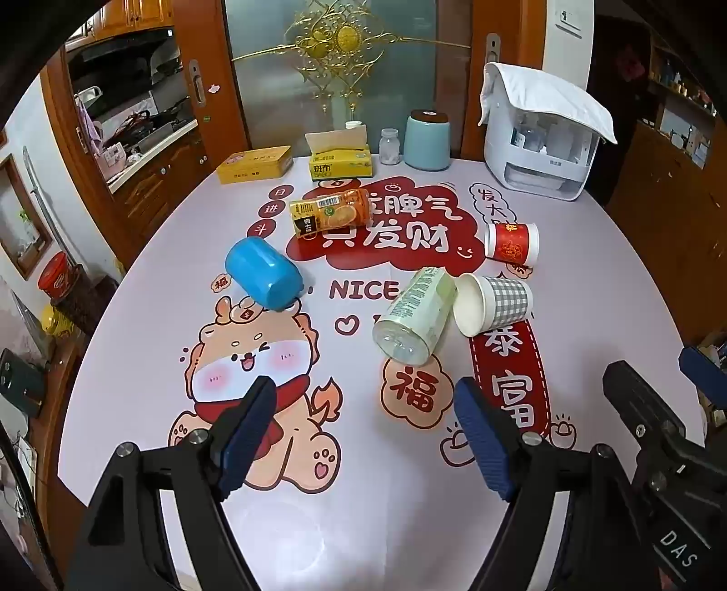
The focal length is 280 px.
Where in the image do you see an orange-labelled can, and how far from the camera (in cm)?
[330,212], 40.5 cm

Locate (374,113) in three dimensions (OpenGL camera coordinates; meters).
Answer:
(0.032, 0.504, -0.599)

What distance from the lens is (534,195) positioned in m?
0.531

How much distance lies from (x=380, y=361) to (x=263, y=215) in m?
0.371

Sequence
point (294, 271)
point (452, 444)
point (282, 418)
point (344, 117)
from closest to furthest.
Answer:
point (452, 444) < point (282, 418) < point (294, 271) < point (344, 117)

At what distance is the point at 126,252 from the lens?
38.42 inches

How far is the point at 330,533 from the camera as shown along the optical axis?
0.197 m

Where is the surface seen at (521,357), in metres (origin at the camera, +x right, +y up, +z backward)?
(0.195, -0.060, -0.299)

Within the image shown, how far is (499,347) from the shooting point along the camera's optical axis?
310 millimetres

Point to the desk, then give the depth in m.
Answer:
(363, 522), 0.204 m

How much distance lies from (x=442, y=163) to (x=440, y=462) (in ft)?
1.977

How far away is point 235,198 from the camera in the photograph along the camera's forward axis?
0.552 metres

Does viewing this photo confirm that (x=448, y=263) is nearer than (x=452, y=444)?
No

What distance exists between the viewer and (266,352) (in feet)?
1.044

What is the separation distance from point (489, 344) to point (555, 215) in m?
0.410

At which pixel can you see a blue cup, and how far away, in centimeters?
(263, 275), 32.3 centimeters

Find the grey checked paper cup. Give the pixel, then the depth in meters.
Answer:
(492, 302), 0.274 meters

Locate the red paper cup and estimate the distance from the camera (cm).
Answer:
[510,242], 35.4 cm

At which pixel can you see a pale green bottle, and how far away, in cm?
(416, 315), 26.5 cm

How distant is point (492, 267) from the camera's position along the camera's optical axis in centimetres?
38.9

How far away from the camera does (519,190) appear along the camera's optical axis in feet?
1.750

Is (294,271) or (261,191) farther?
(261,191)

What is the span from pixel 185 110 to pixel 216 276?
1917 millimetres
